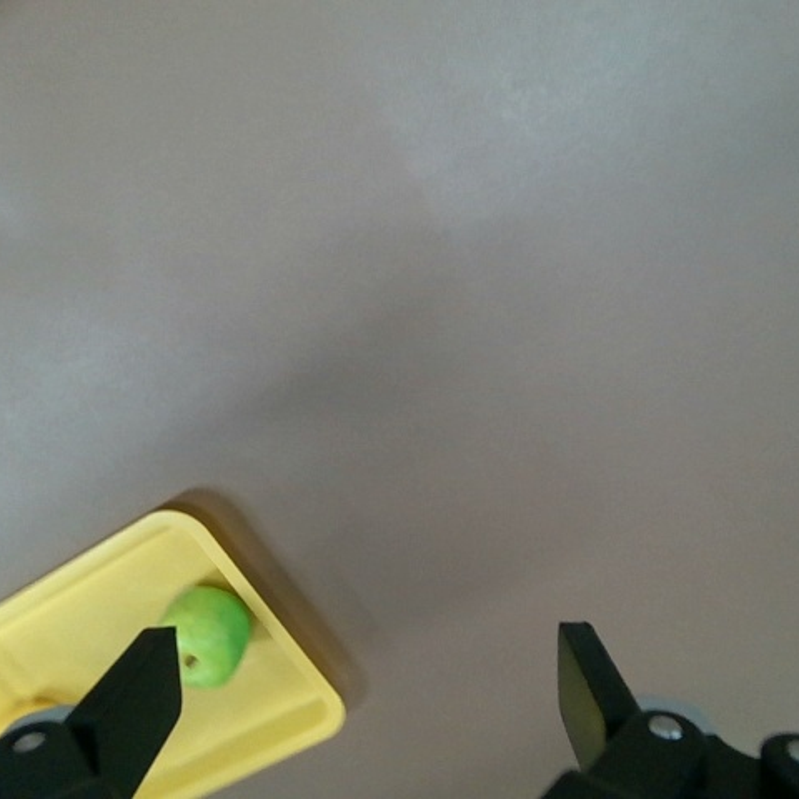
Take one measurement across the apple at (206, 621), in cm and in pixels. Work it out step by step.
True size: about 8.4 cm
Endpoints: (192, 586), (229, 679)
Size in pixels = sqrt((229 - 192)^2 + (679 - 586)^2) = 100 px
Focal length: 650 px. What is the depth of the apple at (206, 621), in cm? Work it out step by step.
Distance from the camera = focal length * true size / size in pixels = 650 * 8.4 / 100 = 54.6 cm
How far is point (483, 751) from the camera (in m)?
0.63
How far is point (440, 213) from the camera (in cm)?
46.7
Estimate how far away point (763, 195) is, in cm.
44.9
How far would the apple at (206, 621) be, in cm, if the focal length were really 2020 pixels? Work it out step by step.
Distance from the camera = focal length * true size / size in pixels = 2020 * 8.4 / 100 = 169.7 cm
